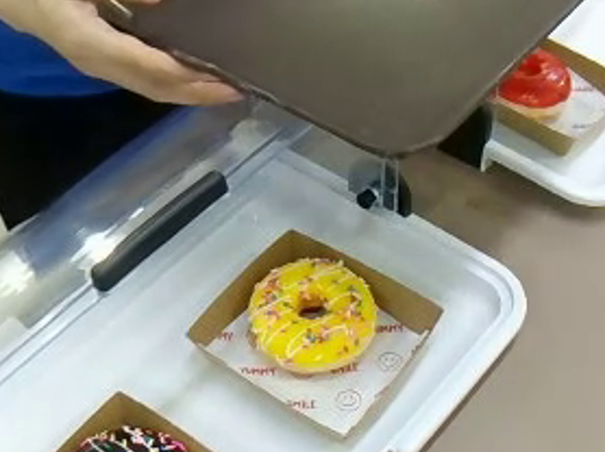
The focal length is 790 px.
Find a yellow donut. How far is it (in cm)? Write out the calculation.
Position in the image: (314, 316)
Opposite edges: (249, 316), (377, 316)
Apparent size = 377 - 249 = 128 px
Actual size ~ 9.3 cm
Distance from the camera = focal length * actual size / apparent size = 790 * 9.3 / 128 = 57.4 cm
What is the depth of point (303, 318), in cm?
56.9
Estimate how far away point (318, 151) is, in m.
0.68
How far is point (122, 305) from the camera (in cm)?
62.5
